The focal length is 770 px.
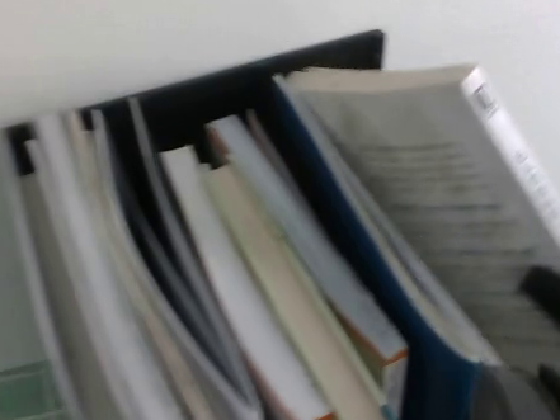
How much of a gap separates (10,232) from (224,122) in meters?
0.175

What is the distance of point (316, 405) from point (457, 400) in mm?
72

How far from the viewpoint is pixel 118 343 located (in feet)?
1.101

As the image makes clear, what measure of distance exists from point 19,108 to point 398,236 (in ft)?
0.786

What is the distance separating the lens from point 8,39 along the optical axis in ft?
1.404

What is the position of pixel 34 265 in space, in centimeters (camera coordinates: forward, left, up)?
(36.8, 11.8, -2.7)

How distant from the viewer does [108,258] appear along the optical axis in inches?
14.51

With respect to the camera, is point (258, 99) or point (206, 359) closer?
point (206, 359)

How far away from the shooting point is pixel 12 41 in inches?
16.90

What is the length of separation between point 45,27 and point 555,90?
1.298 feet

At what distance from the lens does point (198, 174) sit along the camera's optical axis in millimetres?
442

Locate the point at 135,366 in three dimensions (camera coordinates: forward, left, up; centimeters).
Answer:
(32.8, 6.2, -6.7)

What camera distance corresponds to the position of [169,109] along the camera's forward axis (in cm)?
48.3

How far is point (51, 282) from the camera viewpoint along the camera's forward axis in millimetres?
377

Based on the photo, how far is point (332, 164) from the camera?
430mm

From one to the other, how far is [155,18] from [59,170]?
11.1 centimetres

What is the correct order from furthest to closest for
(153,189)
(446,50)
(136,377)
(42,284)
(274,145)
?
(446,50), (274,145), (153,189), (42,284), (136,377)

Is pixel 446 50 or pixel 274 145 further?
pixel 446 50

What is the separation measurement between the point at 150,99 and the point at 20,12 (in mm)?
93

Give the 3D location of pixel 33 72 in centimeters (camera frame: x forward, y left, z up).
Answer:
(44.8, 14.4, 8.0)

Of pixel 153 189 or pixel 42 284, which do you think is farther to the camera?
pixel 153 189

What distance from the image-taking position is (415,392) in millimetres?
404

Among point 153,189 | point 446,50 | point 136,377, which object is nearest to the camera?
point 136,377
